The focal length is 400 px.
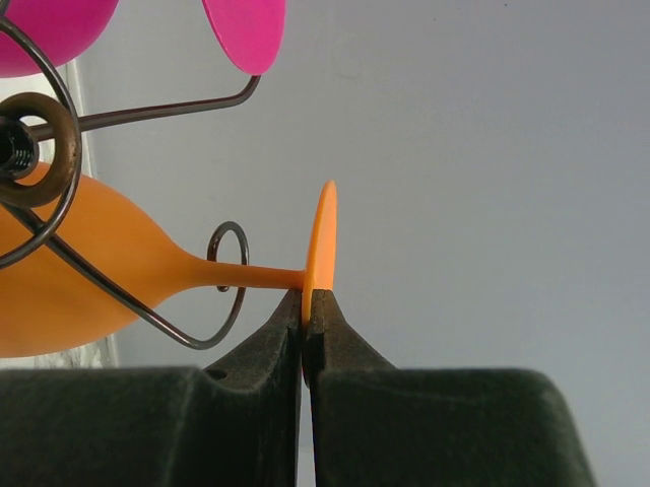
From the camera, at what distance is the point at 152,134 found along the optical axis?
492mm

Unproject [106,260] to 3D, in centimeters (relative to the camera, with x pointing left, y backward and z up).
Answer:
(7.7, -13.9, -0.5)

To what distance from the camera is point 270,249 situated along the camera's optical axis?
0.51 m

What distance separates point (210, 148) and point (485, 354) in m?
0.42

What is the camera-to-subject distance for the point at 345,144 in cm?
44.5

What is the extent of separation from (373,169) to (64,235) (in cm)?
35.4

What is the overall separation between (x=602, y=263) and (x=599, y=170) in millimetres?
100

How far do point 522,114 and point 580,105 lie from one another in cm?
5.1

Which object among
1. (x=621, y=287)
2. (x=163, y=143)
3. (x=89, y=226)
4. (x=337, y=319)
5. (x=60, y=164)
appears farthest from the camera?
(x=163, y=143)

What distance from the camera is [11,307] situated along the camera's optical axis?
5.15 inches

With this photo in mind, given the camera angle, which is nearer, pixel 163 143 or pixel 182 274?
pixel 182 274

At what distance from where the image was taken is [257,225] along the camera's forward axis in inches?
19.83

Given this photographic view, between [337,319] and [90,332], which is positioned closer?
[337,319]

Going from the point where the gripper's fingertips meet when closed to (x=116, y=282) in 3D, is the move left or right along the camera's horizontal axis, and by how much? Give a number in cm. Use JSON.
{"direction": "left", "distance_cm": 6.7}

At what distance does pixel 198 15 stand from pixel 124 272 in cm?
39.5

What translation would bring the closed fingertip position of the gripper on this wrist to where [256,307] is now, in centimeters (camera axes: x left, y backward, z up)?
(9.0, -39.9, -6.7)

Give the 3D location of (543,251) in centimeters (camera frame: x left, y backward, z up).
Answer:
(-23.6, -43.3, -0.6)

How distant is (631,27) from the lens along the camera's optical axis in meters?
0.35

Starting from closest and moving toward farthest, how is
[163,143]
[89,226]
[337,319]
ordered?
[337,319] < [89,226] < [163,143]

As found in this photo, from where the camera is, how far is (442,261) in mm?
466

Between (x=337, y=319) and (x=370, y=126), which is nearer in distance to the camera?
(x=337, y=319)

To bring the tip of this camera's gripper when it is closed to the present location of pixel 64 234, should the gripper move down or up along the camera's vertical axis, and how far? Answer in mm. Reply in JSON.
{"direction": "up", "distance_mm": 22}

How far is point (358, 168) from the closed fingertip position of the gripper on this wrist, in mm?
323

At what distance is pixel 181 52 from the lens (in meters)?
0.45

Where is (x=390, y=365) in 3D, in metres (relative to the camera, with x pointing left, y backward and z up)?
(-0.013, -0.081, -0.024)

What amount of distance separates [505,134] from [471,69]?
0.240ft

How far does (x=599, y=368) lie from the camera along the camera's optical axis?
46.0 cm
